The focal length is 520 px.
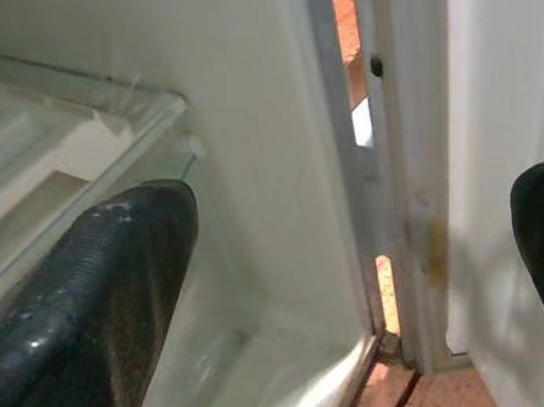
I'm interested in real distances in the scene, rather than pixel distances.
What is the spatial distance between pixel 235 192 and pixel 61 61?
126 mm

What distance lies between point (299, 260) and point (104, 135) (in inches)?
6.25

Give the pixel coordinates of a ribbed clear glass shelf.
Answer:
(17,149)

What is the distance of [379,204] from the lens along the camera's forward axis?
0.290 meters

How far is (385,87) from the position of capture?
0.217 m

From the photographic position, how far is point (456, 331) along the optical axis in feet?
1.098

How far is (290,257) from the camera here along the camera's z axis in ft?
1.172

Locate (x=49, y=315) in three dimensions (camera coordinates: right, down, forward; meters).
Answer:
(-0.025, 0.012, 0.061)

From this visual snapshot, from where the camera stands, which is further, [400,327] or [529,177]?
[400,327]

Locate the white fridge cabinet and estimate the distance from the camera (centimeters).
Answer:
(234, 97), 26.6 centimeters

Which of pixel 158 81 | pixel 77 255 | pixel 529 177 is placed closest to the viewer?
pixel 77 255

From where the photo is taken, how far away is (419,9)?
181mm

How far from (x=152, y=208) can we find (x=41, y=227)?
0.179 metres

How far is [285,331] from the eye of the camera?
422mm

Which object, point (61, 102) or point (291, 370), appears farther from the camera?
point (291, 370)

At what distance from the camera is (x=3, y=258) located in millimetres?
230

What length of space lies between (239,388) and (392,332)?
0.403 feet

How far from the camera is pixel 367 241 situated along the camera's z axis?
319mm

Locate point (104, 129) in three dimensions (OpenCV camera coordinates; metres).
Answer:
(-0.080, -0.036, 0.255)
